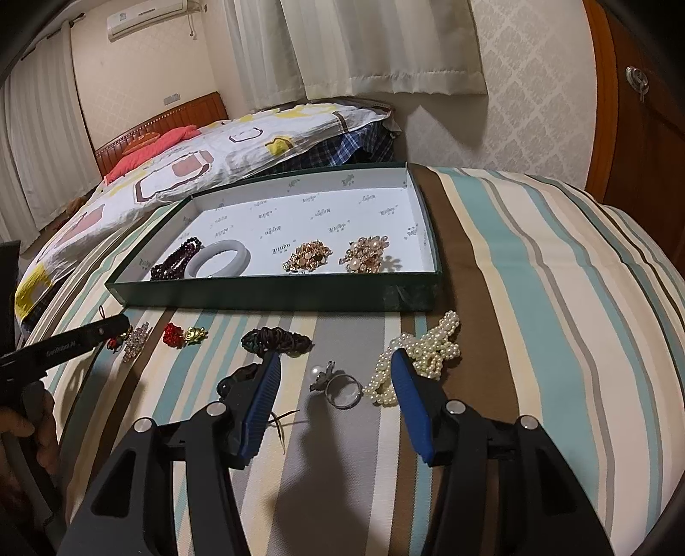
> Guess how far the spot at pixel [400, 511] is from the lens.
8.7 cm.
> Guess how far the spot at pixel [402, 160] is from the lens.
93.6 cm.
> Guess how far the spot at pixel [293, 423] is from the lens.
12.9 cm.
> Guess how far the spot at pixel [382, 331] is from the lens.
16.5 cm.
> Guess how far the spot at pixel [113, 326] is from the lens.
17.1 cm.
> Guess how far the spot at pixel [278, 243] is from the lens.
25.6 cm.
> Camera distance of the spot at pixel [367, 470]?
10.5 cm.
